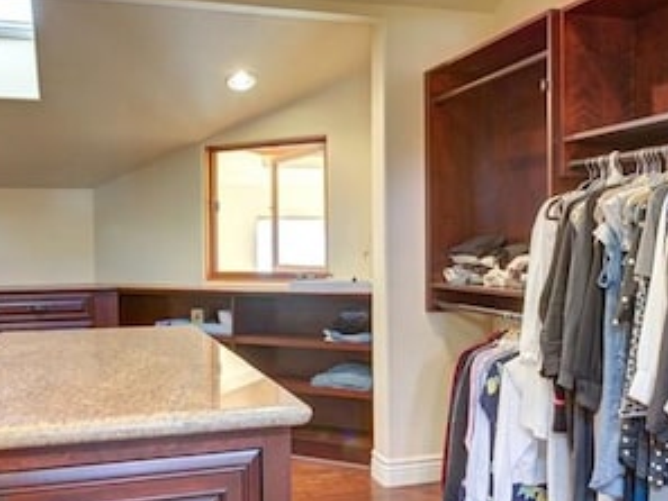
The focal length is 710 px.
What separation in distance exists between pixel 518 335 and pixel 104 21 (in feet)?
7.64

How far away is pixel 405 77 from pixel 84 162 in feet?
7.56

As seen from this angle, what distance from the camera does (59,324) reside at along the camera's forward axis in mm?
4276

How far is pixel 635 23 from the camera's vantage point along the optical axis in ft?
8.42

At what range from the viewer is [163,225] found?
4812 millimetres

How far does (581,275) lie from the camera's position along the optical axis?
6.97 ft

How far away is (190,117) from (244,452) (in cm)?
332

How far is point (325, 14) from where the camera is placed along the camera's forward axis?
3.28 meters

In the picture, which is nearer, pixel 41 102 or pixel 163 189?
pixel 41 102

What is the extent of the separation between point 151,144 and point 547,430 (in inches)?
124

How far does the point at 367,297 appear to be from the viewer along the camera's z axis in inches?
154

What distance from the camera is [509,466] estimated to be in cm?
242

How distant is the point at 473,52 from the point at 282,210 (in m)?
1.94

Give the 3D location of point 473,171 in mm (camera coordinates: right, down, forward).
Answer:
(637, -365, 3342)

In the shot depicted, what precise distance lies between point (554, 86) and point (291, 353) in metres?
2.35

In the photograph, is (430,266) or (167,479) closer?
(167,479)

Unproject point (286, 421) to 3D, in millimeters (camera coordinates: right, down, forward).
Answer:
(-84, 293, 1221)

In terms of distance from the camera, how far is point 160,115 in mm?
4162

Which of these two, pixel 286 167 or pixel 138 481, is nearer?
pixel 138 481

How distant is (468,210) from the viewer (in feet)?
11.0

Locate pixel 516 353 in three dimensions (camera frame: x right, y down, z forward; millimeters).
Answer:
(643, 368, 2577)

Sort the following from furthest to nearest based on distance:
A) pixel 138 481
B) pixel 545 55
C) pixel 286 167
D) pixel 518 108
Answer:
pixel 286 167, pixel 518 108, pixel 545 55, pixel 138 481

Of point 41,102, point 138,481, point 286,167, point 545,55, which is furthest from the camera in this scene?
point 286,167
